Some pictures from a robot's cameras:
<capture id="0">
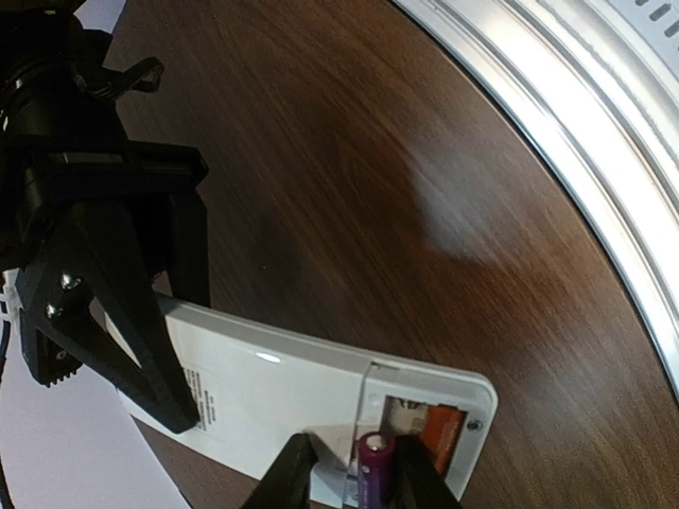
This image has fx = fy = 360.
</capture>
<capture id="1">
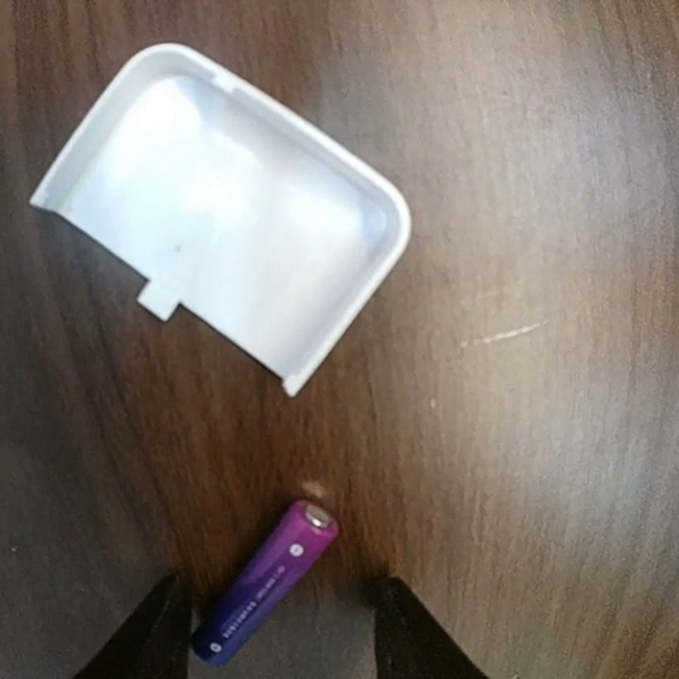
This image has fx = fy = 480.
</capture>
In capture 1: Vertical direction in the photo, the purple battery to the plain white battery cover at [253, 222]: up.
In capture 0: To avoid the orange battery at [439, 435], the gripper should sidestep left.
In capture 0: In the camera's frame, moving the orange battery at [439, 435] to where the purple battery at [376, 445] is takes 1.7 cm left, 0.2 cm down and 0.1 cm back.
